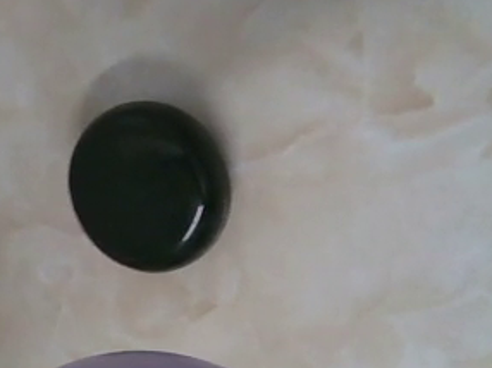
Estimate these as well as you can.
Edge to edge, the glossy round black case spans 47 mm.
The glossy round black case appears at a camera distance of 184 mm.
